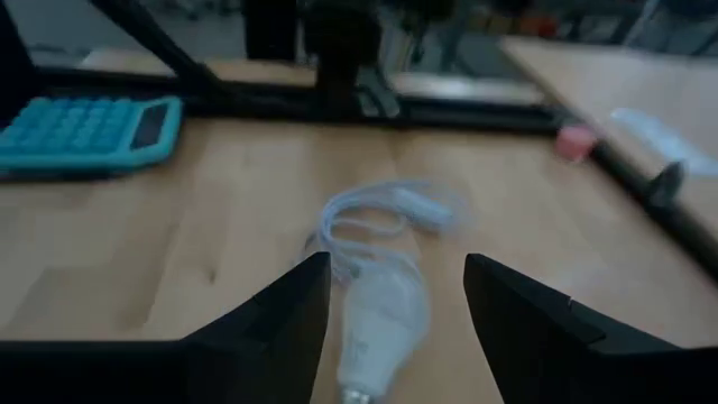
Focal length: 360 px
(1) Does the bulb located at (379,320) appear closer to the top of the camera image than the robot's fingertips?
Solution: No.
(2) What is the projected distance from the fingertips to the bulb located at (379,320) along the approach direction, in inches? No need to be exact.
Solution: Approximately 5in.
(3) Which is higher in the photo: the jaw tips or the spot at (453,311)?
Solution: The jaw tips.
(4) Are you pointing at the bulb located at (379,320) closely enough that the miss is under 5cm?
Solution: no
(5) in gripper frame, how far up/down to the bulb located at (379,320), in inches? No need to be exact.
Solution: 5in down.
